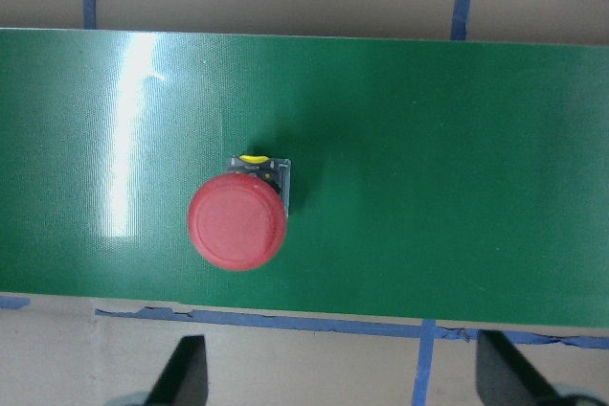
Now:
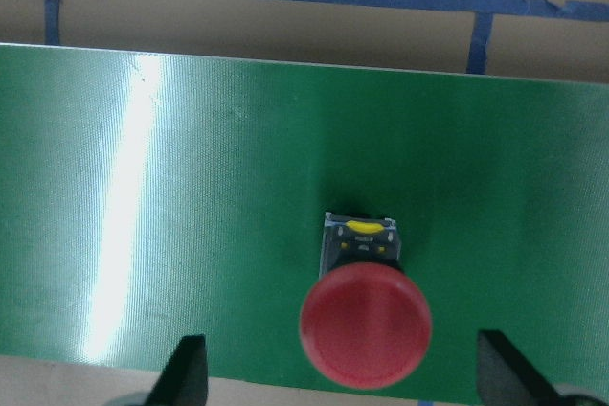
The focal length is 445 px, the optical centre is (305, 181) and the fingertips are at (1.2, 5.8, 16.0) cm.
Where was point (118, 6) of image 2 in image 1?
out of view
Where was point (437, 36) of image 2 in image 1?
[423, 15]
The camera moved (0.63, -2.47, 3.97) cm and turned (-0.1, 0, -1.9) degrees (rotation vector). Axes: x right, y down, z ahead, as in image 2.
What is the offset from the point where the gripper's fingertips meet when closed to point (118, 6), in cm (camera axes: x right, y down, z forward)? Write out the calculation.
In image 1: out of view, so can't triangulate
Depth: about 25.3 cm
Right of the camera = (x - centre x) * depth / focal length = (118 - 305) * 25.3 / 445 = -10.6 cm
Down from the camera = (y - centre y) * depth / focal length = (6 - 181) * 25.3 / 445 = -9.9 cm
From the fingertips = (right, down, depth) - fingertips = (-10.6, -9.9, 25.3) - (1.2, 5.8, 16.0) = (-11.8, -15.7, 9.3) cm
Between the fingers? no
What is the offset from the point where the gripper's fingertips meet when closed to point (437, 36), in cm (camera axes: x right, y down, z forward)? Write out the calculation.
In image 1: (423, 15)
Lens distortion: small
With the camera's turn undone = (423, 15) rotated by (0.1, 0, 1.9) degrees = (429, 18)
Shift in y = 18 - 36 = -18 px
Pixels from centre = 18 - 181 = -163 px
Depth = (focal length * move down - pixels from centre * move ahead) / shift = (445 * (-2.47) - (-163) * 3.97) / (-18) = (-1099.15 - (-647.11)) / (-18) = -452.04 / (-18) = 25.1 cm
Right of the camera = (x - centre x) * depth / focal length = (437 - 305) * 25.1 / 445 = 7.4 cm
Down from the camera = (y - centre y) * depth / focal length = (36 - 181) * 25.1 / 445 = -8.2 cm
From the fingertips = (right, down, depth) - fingertips = (7.4, -8.2, 25.1) - (1.2, 5.8, 16.0) = (6.2, -14.0, 9.1) cm
Between the fingers? no
